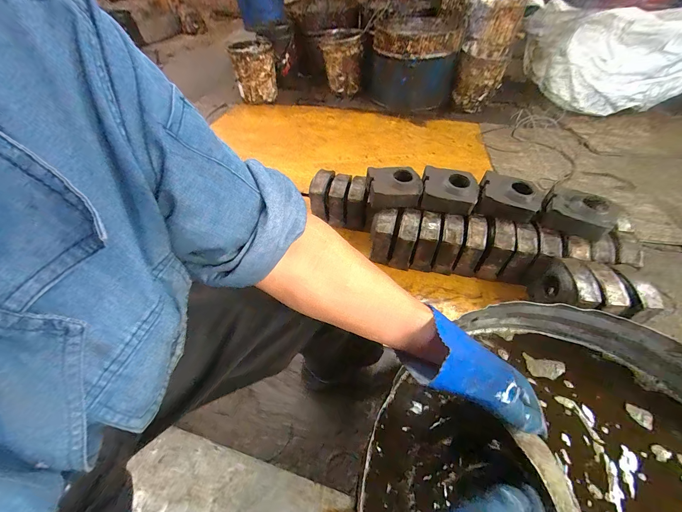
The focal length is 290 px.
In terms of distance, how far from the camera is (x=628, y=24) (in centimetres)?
157.9

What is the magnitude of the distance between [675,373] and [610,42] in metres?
2.104

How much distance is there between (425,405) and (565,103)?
230.1 cm

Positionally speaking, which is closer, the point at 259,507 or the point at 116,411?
the point at 116,411

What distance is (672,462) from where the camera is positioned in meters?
0.412

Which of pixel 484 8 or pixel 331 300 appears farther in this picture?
pixel 484 8

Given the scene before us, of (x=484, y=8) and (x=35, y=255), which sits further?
(x=484, y=8)

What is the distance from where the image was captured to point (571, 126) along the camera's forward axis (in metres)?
1.790

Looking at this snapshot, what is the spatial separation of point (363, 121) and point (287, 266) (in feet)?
6.094

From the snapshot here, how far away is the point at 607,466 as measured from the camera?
41.5cm

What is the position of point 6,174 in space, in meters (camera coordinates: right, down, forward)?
(-0.165, -0.041, 0.144)

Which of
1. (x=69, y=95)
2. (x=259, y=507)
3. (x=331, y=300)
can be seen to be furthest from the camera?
(x=259, y=507)

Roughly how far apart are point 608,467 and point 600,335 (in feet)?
0.653

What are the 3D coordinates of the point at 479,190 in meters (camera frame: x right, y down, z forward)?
(0.479, -0.226, 1.001)

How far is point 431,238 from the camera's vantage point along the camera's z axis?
94.2cm

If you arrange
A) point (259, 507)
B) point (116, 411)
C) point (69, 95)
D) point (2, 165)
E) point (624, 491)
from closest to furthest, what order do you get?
1. point (2, 165)
2. point (69, 95)
3. point (116, 411)
4. point (624, 491)
5. point (259, 507)

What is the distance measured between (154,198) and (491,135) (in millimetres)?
2059

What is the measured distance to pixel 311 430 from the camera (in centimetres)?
70.8

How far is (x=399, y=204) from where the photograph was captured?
105.8 cm

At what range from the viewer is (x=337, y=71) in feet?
6.978

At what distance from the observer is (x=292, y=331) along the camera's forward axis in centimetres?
39.0

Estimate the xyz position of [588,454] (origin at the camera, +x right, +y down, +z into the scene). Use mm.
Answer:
(363, 291, 425)

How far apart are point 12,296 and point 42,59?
0.422 ft
